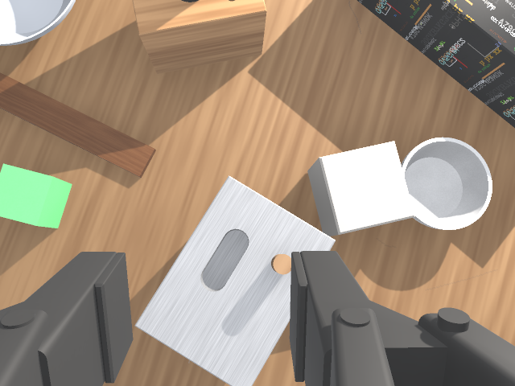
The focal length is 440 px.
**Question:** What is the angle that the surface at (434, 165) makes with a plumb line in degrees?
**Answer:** 90°.

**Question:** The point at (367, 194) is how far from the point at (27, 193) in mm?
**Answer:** 184 millimetres.

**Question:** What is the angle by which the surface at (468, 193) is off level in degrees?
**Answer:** 63°.

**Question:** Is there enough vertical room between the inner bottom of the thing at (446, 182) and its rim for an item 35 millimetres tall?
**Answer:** No.

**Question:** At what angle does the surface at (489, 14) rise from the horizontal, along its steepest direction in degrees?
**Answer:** 0°.

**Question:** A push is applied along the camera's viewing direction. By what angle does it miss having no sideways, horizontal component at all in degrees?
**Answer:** 8°.

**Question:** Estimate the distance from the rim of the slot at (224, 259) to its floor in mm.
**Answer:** 11 millimetres.

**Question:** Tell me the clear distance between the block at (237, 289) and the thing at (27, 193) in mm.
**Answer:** 79 millimetres.

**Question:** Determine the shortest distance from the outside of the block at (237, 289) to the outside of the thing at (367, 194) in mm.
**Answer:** 9 millimetres.

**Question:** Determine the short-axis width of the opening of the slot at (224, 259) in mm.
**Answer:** 12 millimetres.

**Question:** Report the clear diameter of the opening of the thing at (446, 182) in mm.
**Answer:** 50 millimetres.

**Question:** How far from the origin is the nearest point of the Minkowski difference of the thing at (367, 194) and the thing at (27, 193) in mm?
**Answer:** 146 millimetres.

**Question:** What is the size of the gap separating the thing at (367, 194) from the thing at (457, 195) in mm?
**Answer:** 4 millimetres.

